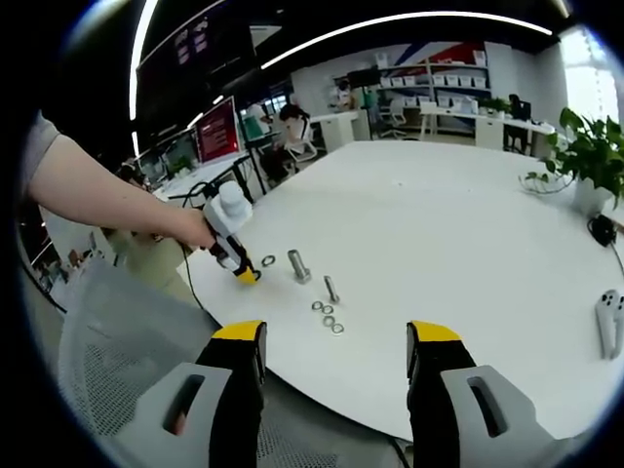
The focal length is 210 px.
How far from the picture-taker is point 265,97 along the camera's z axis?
4.66 metres

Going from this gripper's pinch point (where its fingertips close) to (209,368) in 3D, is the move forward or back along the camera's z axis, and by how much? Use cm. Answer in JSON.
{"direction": "back", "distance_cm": 7.0}

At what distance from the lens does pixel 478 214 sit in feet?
1.32

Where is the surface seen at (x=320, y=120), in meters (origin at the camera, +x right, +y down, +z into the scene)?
(-0.084, -2.126, 3.405)

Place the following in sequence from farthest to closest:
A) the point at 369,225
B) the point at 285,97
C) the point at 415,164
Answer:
the point at 285,97 > the point at 415,164 > the point at 369,225

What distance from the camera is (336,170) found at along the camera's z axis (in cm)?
84.0

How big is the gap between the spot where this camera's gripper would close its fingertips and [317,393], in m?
0.17

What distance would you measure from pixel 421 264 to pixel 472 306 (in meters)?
0.12

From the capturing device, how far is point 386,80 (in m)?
4.16

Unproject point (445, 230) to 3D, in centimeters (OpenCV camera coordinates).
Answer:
(26.0, -1.0, 39.4)

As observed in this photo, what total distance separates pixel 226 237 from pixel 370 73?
416.0 centimetres

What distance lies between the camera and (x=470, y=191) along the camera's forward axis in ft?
1.60

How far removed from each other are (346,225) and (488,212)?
14.78 inches

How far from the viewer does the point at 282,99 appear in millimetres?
4951

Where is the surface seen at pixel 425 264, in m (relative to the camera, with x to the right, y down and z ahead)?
(0.181, 0.053, 0.339)

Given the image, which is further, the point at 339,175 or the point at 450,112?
the point at 450,112

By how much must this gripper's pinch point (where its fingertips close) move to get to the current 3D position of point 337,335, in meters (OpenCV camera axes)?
(0.008, 0.091, 0.147)

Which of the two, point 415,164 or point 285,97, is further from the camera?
point 285,97

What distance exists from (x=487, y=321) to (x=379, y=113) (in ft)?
15.79

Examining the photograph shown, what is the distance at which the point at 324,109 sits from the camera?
5077 millimetres

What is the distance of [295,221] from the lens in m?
0.57

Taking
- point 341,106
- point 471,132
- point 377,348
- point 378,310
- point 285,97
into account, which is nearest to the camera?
point 377,348

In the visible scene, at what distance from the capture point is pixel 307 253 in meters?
0.44

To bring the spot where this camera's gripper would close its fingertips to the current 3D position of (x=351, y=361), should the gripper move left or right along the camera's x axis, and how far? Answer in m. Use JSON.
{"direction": "right", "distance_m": 0.024}

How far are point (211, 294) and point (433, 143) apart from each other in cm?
117.8

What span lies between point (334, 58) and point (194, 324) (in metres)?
6.42
